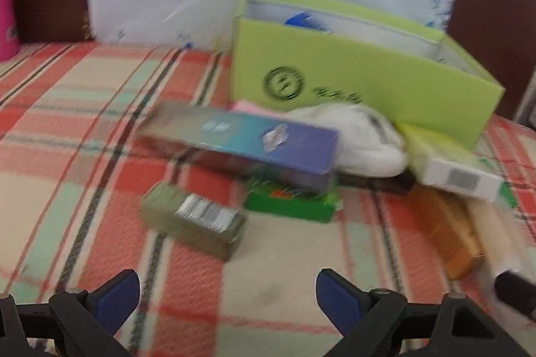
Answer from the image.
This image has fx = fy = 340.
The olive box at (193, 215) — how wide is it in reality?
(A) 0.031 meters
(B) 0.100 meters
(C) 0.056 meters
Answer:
A
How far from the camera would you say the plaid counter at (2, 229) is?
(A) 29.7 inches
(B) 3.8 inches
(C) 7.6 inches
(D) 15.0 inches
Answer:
C
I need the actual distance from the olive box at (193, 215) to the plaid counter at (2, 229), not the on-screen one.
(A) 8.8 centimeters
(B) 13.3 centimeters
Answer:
B
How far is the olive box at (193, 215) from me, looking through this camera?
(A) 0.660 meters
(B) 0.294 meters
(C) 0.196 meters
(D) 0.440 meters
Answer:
C
